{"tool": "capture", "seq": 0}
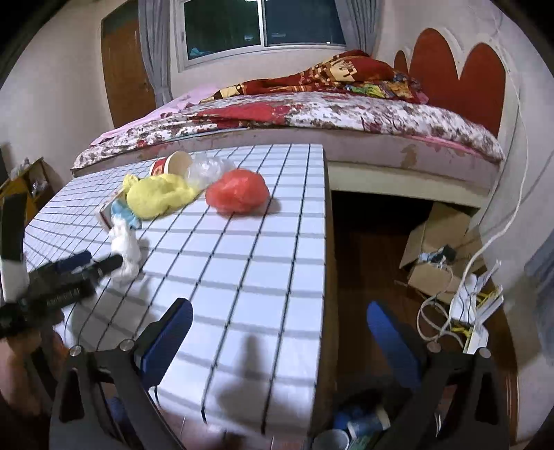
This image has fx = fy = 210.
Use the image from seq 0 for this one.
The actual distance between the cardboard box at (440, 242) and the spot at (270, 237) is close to 83.5 cm.
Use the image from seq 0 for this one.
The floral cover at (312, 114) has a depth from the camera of 49.8 cm.
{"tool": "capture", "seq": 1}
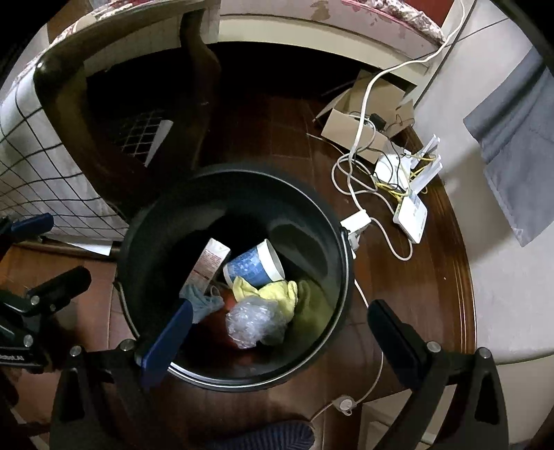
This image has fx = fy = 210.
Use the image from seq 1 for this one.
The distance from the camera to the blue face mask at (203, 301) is 28.9 cm.
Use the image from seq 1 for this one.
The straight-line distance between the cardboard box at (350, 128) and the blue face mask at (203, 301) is 59.3 cm.
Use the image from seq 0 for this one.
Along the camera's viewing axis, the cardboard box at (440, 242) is 71.1 cm out.
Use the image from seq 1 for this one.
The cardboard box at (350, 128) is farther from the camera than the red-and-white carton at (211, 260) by 22.5 cm.
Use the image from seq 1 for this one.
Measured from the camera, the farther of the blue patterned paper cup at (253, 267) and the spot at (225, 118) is the spot at (225, 118).
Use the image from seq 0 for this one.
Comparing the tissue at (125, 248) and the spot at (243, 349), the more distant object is the tissue at (125, 248).
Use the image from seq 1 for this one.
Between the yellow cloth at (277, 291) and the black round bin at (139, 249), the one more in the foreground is the black round bin.
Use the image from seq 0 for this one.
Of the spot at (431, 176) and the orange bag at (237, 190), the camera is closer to the orange bag at (237, 190).
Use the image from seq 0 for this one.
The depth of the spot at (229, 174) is 25.4 cm.
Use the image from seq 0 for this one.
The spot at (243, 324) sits 16.4 cm from the camera.
